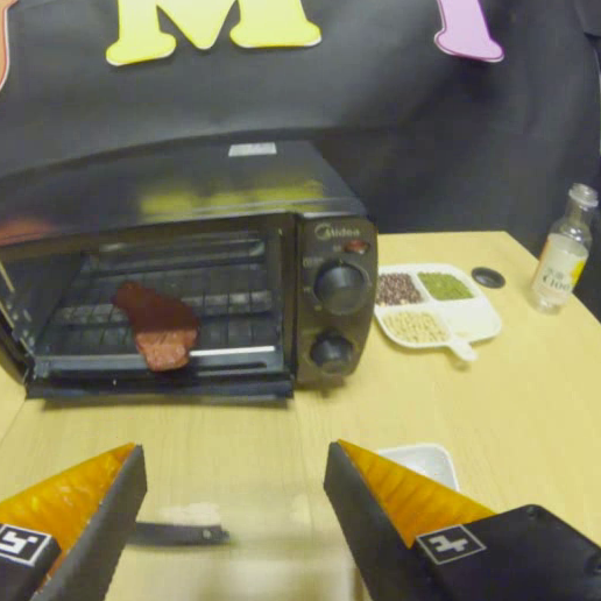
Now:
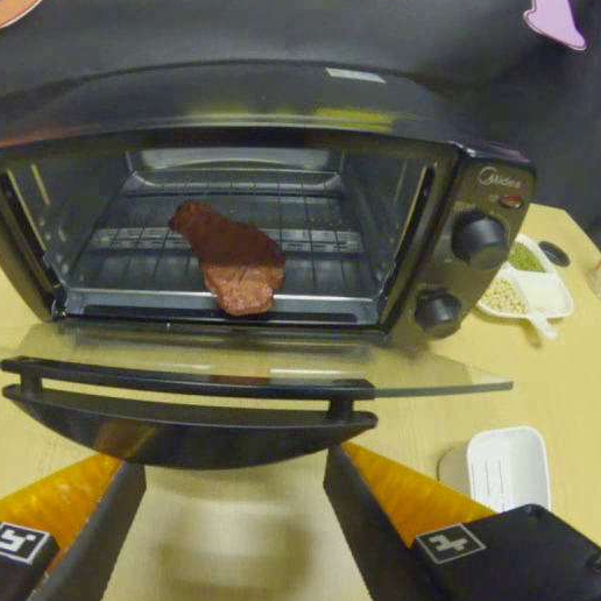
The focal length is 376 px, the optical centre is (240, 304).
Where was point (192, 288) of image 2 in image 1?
[131, 351]
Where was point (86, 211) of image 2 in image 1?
[47, 294]
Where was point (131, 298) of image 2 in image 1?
[84, 362]
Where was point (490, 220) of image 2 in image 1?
[344, 267]
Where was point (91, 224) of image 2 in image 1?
[53, 304]
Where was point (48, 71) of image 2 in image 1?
[13, 162]
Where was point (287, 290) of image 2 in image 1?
[206, 347]
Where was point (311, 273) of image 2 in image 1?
[228, 330]
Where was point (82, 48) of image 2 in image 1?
[39, 139]
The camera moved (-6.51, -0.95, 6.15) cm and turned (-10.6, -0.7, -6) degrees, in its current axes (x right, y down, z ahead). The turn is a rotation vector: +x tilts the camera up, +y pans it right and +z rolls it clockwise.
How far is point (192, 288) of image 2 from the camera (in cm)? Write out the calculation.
In image 1: (131, 351)
Lens distortion: too large to triangulate
Depth by eye ≈ 28.1 cm
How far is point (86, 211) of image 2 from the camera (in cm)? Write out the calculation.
In image 1: (47, 294)
Lens distortion: too large to triangulate
Depth by eye ≈ 31.0 cm
